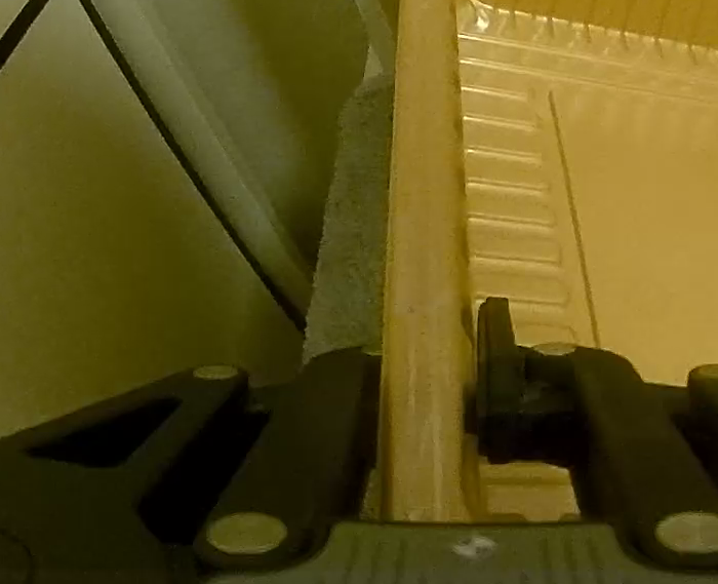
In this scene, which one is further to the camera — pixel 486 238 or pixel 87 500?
pixel 486 238

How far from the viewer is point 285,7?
459 millimetres

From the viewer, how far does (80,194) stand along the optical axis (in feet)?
1.295

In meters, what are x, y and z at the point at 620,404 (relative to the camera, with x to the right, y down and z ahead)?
(0.031, 0.015, 0.088)

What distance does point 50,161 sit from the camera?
0.373m

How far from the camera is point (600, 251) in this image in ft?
0.704

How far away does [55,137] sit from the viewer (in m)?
0.377

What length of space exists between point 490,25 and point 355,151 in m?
0.103

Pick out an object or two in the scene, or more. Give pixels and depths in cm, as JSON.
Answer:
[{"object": "orange ribbed plastic tray", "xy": [696, 10], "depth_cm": 27.3}]

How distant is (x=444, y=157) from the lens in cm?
13.8

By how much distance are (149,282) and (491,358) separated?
368 millimetres

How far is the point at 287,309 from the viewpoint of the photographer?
62.3 cm

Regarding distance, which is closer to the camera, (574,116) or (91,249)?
(574,116)

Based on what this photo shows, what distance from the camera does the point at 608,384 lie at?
9.5 cm

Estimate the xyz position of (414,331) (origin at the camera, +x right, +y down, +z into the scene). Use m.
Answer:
(0.008, 0.006, 0.117)

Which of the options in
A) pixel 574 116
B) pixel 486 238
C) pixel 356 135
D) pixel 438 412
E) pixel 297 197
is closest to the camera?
pixel 438 412

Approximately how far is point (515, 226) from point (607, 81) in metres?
0.089

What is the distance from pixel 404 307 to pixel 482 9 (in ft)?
0.643
